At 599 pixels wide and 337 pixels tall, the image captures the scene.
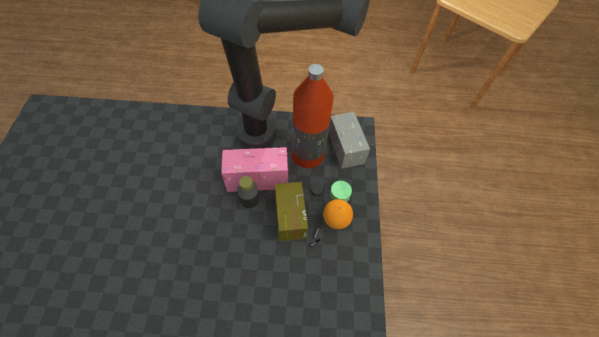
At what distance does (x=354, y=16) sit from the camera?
2.403ft

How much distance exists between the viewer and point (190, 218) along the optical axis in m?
0.862

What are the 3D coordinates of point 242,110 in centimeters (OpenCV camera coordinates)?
(-13.6, -14.0, 84.7)

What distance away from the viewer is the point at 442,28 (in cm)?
223.3

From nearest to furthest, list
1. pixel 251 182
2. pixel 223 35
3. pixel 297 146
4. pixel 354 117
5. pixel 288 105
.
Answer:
pixel 223 35
pixel 251 182
pixel 297 146
pixel 354 117
pixel 288 105

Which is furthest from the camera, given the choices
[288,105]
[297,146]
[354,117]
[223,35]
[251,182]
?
[288,105]

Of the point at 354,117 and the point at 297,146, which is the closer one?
the point at 297,146

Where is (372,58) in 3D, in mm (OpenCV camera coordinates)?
(427, -644, 2074)

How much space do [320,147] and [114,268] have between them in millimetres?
550

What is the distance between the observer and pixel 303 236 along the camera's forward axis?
0.833 meters

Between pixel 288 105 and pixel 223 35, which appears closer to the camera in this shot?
pixel 223 35

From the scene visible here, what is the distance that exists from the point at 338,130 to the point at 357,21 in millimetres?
277

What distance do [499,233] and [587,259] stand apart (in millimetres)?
361

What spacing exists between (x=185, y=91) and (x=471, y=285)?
1652 mm

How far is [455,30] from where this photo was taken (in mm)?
2227

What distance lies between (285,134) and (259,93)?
0.203 m

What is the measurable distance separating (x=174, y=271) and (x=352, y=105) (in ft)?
4.435

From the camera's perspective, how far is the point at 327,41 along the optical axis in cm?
214.0

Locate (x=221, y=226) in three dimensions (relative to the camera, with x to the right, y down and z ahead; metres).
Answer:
(-0.189, 0.141, 0.853)

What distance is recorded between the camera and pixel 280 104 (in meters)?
1.874

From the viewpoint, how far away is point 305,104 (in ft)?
2.427

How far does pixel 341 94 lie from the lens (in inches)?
75.73

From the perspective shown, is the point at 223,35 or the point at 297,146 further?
the point at 297,146
